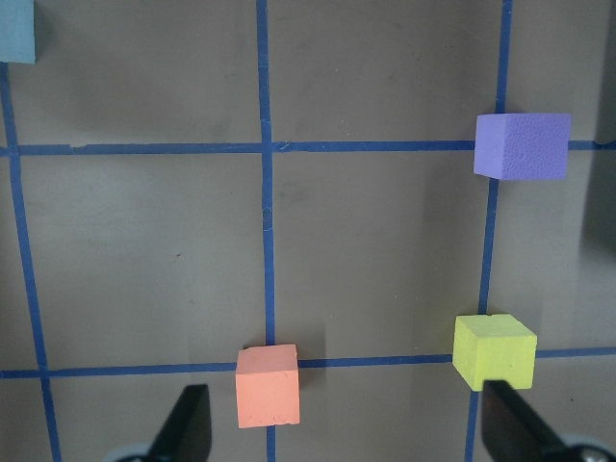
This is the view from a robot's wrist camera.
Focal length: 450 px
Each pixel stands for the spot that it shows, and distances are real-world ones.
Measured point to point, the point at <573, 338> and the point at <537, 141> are ten inches apart.
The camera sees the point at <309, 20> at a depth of seventeen inches.
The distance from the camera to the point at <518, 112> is eighteen inches.
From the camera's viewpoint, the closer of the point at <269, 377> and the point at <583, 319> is the point at <269, 377>.
